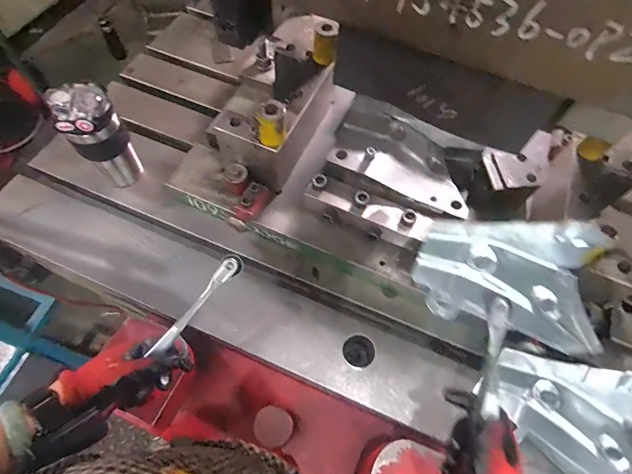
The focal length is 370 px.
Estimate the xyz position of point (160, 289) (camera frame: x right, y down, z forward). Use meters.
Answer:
(-0.266, 0.089, 0.630)

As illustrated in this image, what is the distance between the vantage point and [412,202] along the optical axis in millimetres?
596

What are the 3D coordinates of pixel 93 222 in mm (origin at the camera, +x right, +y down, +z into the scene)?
(-386, -26, 638)

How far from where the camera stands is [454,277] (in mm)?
463

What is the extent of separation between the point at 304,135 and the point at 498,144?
15.31 inches

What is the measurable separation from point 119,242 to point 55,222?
4.43 inches

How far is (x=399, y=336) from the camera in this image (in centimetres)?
58.1

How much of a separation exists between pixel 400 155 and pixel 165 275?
1.479ft

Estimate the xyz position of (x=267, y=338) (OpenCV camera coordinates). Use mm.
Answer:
(-75, 158, 572)

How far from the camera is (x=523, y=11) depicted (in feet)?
0.87

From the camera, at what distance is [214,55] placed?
2.774 feet

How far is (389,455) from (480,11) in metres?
0.51

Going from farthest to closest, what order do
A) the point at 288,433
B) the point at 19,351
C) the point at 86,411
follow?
1. the point at 19,351
2. the point at 288,433
3. the point at 86,411

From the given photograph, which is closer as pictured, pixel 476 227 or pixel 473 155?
pixel 476 227

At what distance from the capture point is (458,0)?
276mm

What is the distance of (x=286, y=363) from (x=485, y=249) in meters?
0.33

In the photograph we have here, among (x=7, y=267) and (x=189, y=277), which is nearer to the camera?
(x=189, y=277)

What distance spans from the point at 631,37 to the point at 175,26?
841mm

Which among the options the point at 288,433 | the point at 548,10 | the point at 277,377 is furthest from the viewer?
the point at 277,377

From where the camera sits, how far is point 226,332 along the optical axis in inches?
22.02

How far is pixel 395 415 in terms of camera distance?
1.760ft

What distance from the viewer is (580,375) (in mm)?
491

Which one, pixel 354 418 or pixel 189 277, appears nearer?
pixel 354 418
